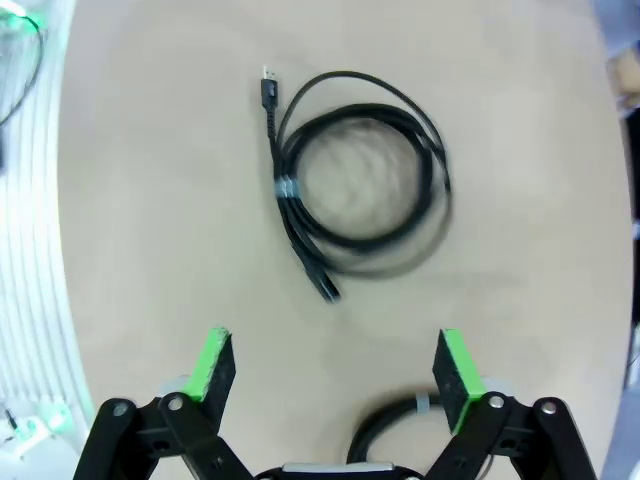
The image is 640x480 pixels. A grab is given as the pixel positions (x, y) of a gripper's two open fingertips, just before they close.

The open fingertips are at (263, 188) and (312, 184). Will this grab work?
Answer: Yes

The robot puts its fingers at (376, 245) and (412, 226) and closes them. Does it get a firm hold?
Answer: No

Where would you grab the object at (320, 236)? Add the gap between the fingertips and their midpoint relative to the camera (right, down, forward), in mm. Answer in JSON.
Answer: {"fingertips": [[404, 170], [447, 166]], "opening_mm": 38, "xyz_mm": [86, -65, 284]}

